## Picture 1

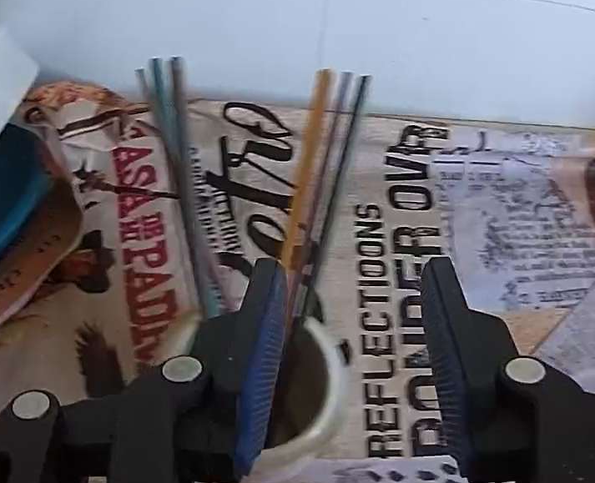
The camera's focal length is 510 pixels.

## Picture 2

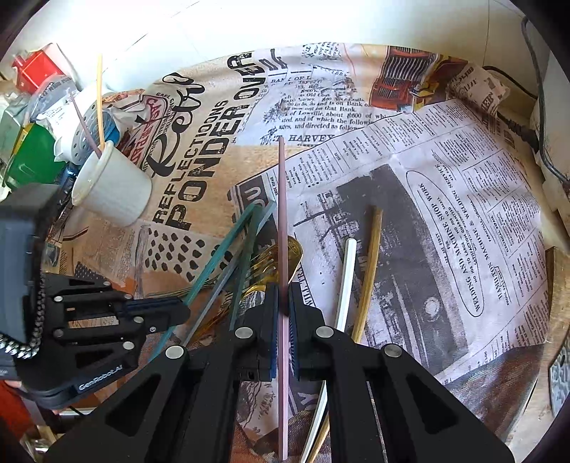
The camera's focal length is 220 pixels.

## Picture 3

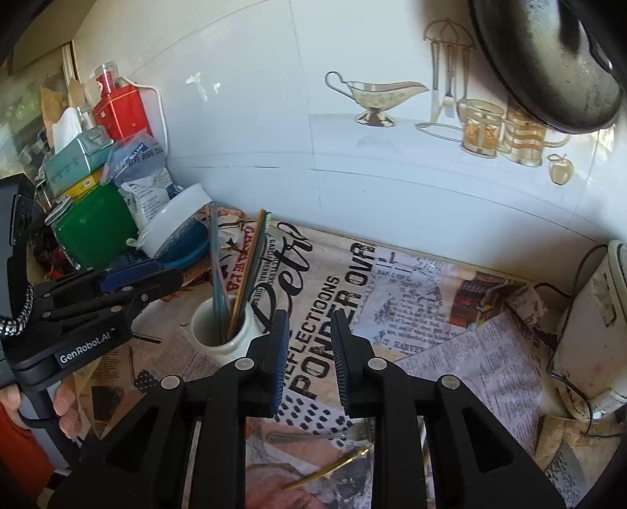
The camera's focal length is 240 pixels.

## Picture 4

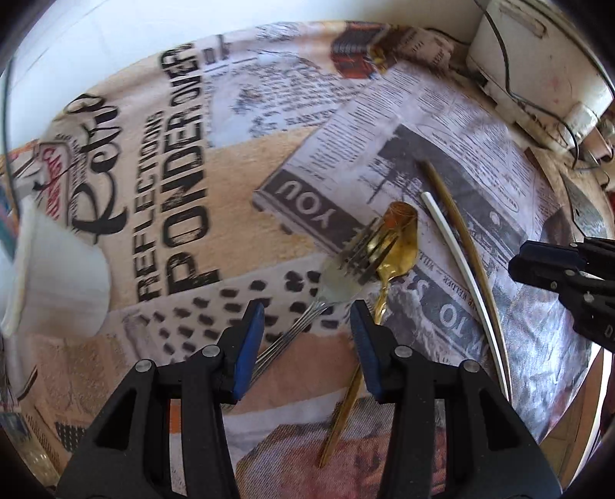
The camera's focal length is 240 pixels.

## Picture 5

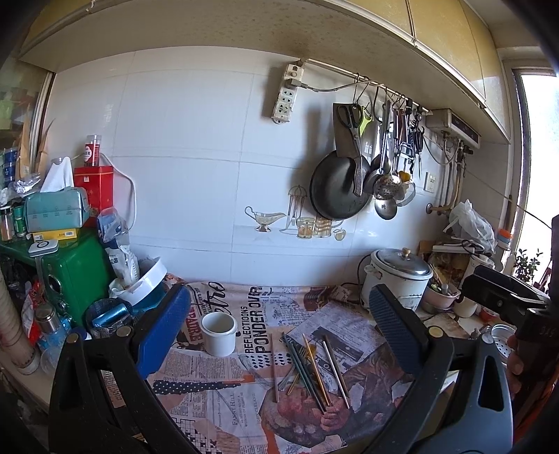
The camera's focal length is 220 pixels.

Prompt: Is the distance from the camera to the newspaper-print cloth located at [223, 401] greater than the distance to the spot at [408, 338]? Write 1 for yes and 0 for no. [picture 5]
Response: 1

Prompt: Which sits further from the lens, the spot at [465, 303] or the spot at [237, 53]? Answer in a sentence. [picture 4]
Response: Between the spot at [237, 53] and the spot at [465, 303], the object deeper in the scene is the spot at [237, 53].

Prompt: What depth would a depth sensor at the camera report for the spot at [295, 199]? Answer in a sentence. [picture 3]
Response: The distance from the camera to the spot at [295, 199] is 43.3 cm.

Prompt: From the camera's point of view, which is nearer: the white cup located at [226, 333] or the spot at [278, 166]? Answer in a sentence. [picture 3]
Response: In the depth comparison of the white cup located at [226, 333] and the spot at [278, 166], the closer one is the white cup located at [226, 333].

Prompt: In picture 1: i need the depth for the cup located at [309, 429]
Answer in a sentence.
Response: The distance between the camera and the cup located at [309, 429] comes out to 22.9 cm.

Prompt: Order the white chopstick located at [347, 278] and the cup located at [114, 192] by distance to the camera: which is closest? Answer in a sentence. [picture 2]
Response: Depth-wise, of the white chopstick located at [347, 278] and the cup located at [114, 192], the nearer is the white chopstick.

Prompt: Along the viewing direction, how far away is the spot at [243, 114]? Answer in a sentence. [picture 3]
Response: Looking through the camera, the spot at [243, 114] is about 34.3 cm away.

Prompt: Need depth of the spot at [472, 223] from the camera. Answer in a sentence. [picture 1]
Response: The depth of the spot at [472, 223] is 41.8 cm.

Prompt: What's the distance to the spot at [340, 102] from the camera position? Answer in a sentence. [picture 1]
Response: The spot at [340, 102] lies at roughly 41.5 cm from the camera.

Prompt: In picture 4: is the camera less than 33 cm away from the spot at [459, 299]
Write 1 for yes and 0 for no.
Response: 1

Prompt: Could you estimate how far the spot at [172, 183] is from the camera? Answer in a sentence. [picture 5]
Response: The range from the camera to the spot at [172, 183] is 58.9 cm.

